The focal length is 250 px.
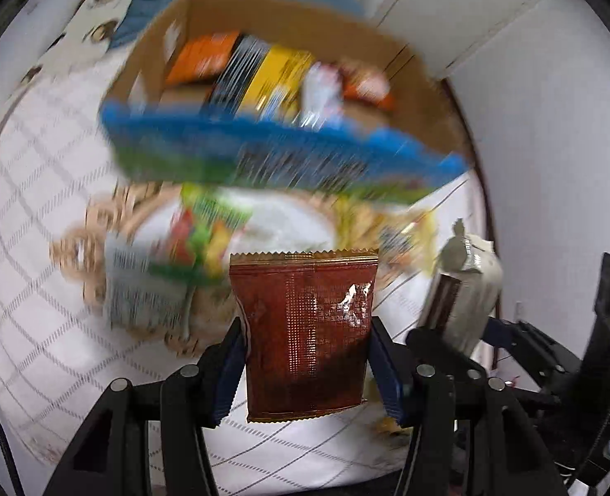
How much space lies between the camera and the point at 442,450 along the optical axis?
0.04 metres

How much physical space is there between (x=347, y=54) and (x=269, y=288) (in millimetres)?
372

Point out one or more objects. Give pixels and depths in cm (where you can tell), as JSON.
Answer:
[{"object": "brown foil sachet", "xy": [304, 334], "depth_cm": 10.5}, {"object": "patterned tablecloth", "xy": [50, 175]}]

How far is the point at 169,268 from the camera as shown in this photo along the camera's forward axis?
0.20 m

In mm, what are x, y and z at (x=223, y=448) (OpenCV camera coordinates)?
(-91, 221, 204)

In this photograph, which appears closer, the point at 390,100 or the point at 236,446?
the point at 236,446

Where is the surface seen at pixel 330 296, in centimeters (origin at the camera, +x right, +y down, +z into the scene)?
(1.1, 2.1, 10.6)

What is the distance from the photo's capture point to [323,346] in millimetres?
104

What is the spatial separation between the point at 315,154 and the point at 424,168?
102mm

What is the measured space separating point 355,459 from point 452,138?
0.42 metres

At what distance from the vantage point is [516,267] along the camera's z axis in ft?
4.25

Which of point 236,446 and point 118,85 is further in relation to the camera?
point 236,446

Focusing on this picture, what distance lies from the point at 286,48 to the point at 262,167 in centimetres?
23.7

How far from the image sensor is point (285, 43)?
273 mm

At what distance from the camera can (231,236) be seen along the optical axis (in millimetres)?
233

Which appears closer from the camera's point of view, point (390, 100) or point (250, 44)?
point (250, 44)

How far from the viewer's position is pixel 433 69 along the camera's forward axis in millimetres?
1539

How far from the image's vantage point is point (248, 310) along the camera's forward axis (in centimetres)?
10.7
